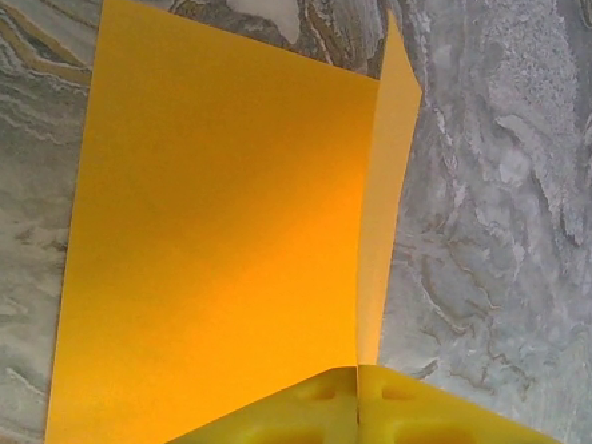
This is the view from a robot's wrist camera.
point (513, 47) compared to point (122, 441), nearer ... Point (122, 441)
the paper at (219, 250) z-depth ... 13.2 centimetres
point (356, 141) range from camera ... 14.7 centimetres
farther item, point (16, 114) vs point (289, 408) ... Point (16, 114)
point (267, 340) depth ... 14.7 centimetres
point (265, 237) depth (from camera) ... 13.8 centimetres
